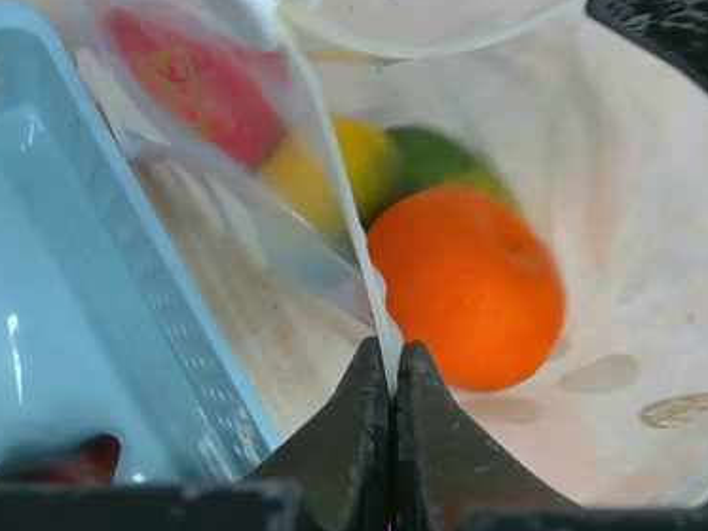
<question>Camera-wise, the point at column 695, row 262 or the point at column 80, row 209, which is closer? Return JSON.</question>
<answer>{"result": "point at column 80, row 209"}</answer>
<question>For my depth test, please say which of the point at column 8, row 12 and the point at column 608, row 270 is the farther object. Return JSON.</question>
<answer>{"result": "point at column 608, row 270"}</answer>
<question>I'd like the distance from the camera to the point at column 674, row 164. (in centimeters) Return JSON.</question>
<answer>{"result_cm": 45.9}</answer>
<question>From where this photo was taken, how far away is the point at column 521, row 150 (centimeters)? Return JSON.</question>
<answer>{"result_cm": 42.0}</answer>
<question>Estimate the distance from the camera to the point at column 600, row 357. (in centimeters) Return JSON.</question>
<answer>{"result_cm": 42.8}</answer>
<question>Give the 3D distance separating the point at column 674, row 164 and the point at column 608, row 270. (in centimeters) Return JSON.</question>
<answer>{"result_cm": 8.9}</answer>
